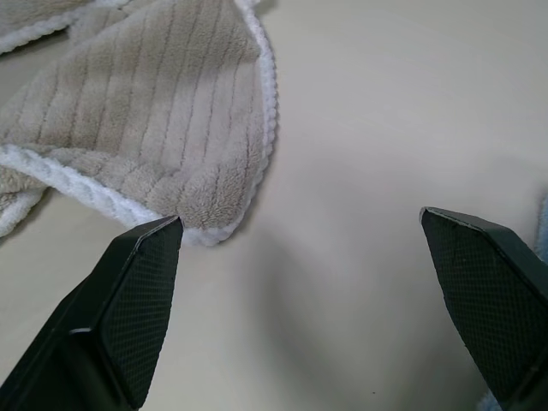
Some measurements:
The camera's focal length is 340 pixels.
**Question:** Distance from camera to the surface at <299, 285> minus distance to the surface at <89, 366>: what is it? Give it in cm. Just the number.
**Answer:** 8.5

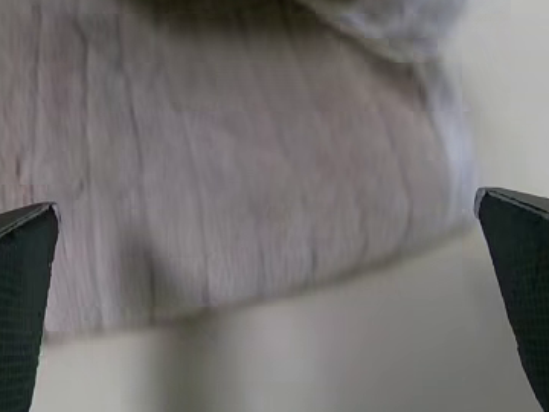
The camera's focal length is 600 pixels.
**Question:** Distance from camera to the surface at <435, 80> minus distance to the surface at <110, 70>: what is it? Give it in cm. Just the number.
**Answer:** 2.6

